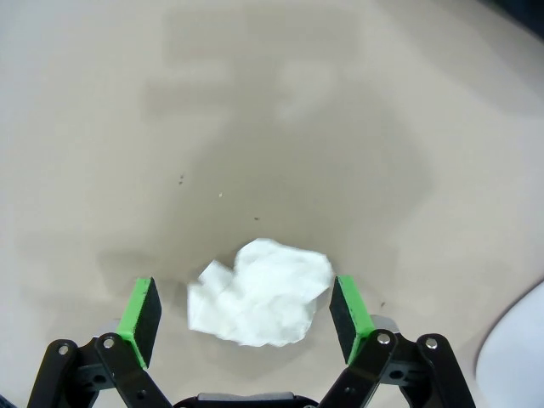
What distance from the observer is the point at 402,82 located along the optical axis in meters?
0.113

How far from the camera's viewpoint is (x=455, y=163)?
128mm

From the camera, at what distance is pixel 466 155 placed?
0.127 m

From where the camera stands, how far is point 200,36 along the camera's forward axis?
0.336 ft

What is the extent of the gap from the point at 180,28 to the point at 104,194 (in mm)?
78

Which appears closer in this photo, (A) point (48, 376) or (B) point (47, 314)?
(A) point (48, 376)

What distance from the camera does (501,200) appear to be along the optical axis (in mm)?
137

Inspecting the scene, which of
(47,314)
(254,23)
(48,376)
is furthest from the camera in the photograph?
(47,314)

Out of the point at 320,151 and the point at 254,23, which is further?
the point at 320,151

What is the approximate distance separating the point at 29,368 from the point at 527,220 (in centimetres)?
38.4

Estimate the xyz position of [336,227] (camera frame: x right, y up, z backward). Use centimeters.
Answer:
(2.8, -0.7, -13.7)

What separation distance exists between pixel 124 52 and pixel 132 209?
0.068 meters

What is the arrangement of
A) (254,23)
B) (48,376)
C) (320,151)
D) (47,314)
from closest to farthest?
(48,376) < (254,23) < (320,151) < (47,314)

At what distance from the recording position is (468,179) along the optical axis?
0.131 meters

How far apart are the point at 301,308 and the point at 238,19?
0.410ft

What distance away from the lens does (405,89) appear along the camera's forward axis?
0.374 ft

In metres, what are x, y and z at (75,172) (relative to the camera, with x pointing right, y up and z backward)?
(-0.089, 0.018, -0.119)

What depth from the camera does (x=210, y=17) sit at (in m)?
0.100

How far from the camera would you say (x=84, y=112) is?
0.110 metres

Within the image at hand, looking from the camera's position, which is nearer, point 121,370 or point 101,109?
point 121,370

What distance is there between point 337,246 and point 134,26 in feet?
0.427

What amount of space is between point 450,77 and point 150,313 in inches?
6.46

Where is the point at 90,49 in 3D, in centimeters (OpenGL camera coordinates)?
(-7.5, 6.7, -9.9)
